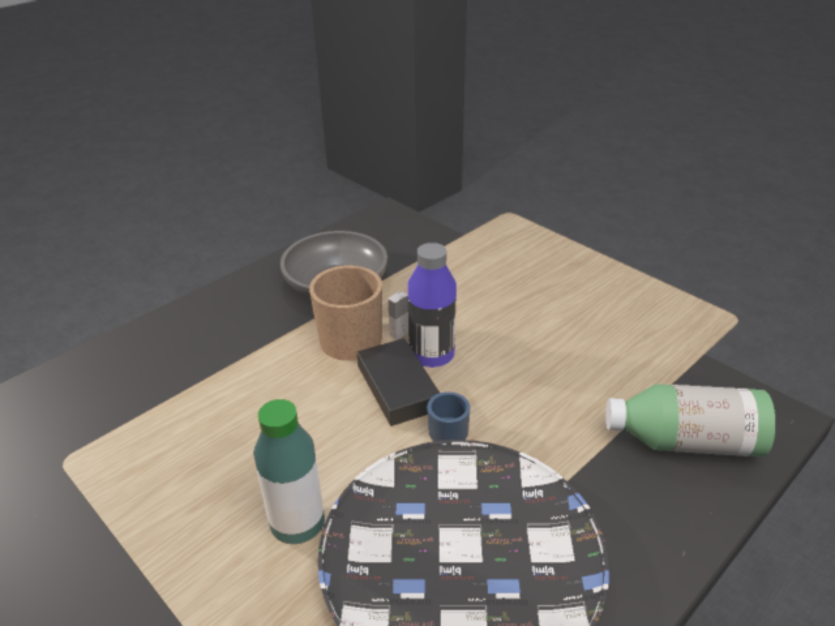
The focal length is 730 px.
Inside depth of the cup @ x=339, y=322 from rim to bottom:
7.5 cm
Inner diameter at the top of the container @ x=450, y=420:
3.4 cm
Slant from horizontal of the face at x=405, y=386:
0 deg
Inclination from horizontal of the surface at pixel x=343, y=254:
30 deg
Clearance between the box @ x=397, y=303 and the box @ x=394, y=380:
2.5 cm
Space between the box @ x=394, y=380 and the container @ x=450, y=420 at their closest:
0.8 cm
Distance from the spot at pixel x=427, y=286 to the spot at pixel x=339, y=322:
10.6 cm
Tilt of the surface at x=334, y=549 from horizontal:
24 deg
